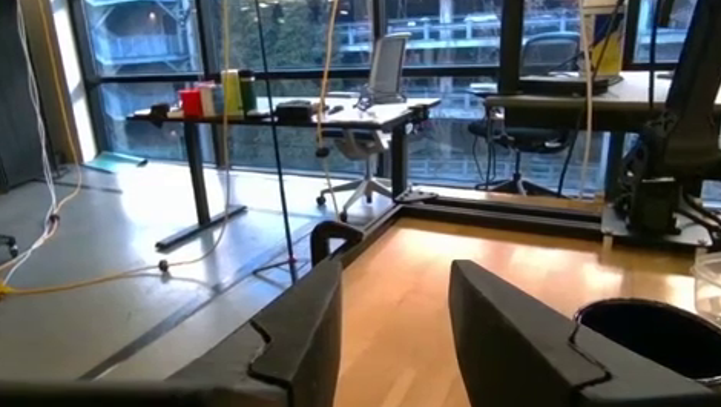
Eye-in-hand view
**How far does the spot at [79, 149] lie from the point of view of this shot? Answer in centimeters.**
416.3

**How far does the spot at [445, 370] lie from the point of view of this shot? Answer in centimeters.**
46.1

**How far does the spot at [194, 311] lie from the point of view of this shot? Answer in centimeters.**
214.2

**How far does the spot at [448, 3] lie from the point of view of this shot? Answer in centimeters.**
316.4

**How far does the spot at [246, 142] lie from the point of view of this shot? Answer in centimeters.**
374.4

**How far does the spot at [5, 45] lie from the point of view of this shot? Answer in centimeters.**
348.9

